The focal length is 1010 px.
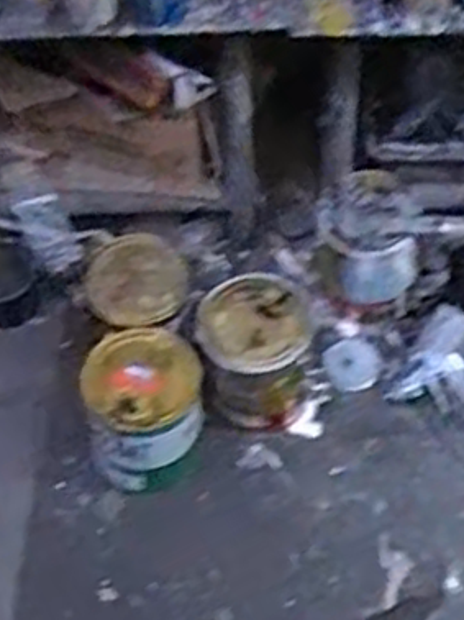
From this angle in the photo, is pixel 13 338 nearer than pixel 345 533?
No

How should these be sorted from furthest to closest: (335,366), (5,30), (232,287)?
(335,366) → (232,287) → (5,30)

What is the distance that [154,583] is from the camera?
1.50 m

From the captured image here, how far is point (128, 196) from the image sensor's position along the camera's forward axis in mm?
1717

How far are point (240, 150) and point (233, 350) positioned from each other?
0.34m

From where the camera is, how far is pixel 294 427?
5.181 ft

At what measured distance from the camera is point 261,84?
153.3cm

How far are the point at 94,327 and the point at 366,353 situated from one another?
1.493 feet

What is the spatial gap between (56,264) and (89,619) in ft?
1.93

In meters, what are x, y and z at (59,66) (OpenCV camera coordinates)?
(-0.273, -0.386, 1.583)

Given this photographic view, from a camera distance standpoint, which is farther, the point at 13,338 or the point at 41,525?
the point at 13,338

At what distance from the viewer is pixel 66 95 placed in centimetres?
163.6

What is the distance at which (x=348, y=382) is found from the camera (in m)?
1.67

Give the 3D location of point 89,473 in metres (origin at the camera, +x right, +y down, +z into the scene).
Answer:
(-0.218, 0.247, 1.587)

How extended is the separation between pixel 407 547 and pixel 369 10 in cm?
76.2

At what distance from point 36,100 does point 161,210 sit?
0.28 meters

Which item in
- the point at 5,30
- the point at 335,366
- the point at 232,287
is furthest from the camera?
the point at 335,366

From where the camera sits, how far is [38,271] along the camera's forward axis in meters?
1.77

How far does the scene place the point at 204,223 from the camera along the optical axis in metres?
1.75

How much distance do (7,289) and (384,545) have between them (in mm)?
767

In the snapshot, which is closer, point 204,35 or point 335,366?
point 204,35

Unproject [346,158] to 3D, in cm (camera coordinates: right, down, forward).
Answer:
(18.9, -25.0, 165.2)

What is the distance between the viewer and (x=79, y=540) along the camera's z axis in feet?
5.08
